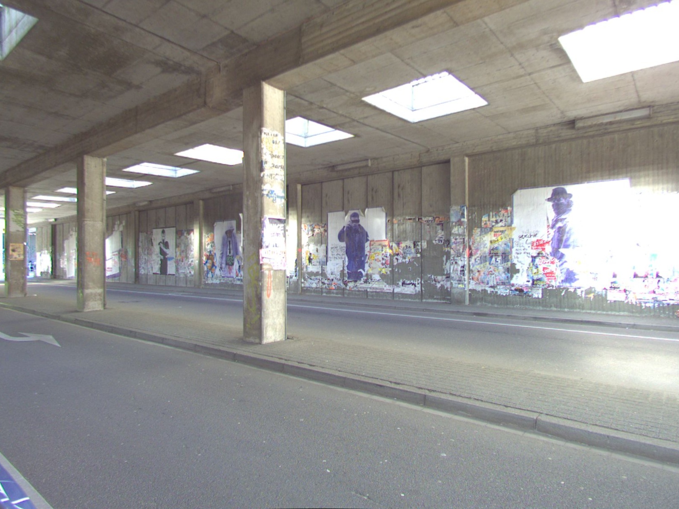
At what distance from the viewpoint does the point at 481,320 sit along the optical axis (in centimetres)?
1060

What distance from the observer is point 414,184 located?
47.2ft

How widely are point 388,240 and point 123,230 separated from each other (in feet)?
66.9

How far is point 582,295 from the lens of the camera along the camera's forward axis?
11.3 m

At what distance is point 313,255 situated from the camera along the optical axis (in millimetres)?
17079

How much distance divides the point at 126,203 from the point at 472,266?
21.2 meters

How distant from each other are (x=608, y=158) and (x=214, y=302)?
42.9 feet

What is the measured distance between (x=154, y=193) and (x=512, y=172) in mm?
17071

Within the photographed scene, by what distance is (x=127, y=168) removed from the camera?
1554 centimetres

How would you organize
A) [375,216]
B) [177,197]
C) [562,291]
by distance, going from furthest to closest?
[177,197]
[375,216]
[562,291]

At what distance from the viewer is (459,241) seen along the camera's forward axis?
1314 cm

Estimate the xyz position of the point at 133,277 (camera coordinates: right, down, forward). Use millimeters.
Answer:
(-13045, 1380, 26189)

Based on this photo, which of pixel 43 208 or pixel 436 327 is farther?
pixel 43 208

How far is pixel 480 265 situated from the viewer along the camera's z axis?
1293 cm

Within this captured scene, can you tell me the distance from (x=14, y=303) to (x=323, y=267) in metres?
10.8

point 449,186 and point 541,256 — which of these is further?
point 449,186

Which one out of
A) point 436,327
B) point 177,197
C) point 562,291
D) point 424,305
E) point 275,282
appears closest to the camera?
point 275,282

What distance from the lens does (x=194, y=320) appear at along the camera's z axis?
947 cm

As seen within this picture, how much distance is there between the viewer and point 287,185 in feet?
23.1

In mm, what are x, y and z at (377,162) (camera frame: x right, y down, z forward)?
(1319, -3143, 14988)

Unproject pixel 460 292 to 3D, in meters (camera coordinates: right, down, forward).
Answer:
(3.68, 1.13, 13.12)

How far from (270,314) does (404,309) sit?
282 inches

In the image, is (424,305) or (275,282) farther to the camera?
(424,305)
